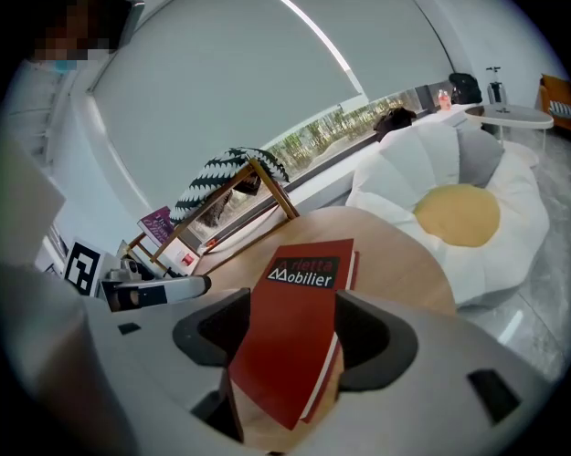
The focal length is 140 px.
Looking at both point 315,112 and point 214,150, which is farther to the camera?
point 214,150

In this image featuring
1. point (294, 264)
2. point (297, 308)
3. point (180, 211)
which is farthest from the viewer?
point (180, 211)

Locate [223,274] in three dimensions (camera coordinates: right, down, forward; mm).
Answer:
(-218, 166, 451)

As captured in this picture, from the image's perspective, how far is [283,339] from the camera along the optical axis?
0.144 m

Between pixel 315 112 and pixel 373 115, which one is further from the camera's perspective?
pixel 373 115

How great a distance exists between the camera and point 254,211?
1.044 m

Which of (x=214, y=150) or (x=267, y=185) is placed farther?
(x=214, y=150)

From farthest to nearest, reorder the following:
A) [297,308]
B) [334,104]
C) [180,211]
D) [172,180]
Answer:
1. [172,180]
2. [334,104]
3. [180,211]
4. [297,308]

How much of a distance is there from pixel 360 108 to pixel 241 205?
128.5 centimetres

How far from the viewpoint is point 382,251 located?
0.611ft

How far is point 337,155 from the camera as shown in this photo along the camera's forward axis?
883 millimetres

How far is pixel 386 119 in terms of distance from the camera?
61.4 cm

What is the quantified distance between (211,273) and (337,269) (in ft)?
1.715

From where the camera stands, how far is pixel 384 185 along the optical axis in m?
0.497

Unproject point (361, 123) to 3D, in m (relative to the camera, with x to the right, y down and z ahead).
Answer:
(0.600, -0.835, 0.841)

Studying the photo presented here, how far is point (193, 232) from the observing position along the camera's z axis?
116.3cm

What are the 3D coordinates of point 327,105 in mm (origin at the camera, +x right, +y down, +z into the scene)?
(250, -749, 642)

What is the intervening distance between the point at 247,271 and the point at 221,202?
1.677 ft

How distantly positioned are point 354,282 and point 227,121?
971mm

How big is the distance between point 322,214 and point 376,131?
90.0cm

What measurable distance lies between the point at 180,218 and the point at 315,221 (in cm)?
43.0

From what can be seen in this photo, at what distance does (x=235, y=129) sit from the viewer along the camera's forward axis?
0.689m

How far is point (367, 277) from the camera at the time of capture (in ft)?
0.564
